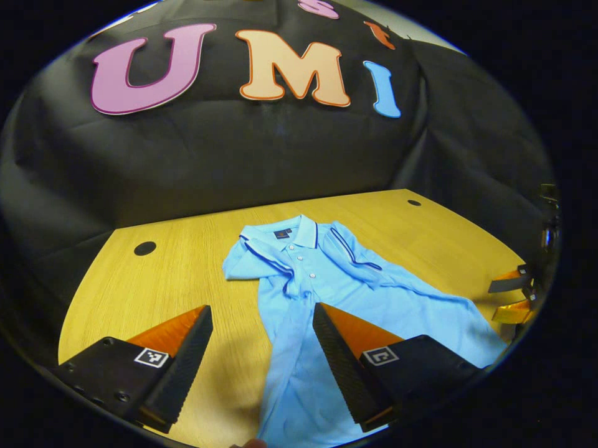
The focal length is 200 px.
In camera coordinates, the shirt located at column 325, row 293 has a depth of 0.269 meters.
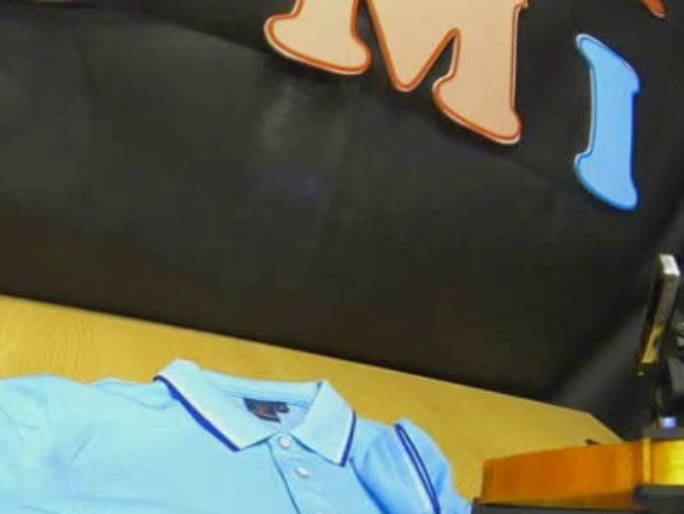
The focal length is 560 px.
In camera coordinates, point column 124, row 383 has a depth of 0.358 meters.
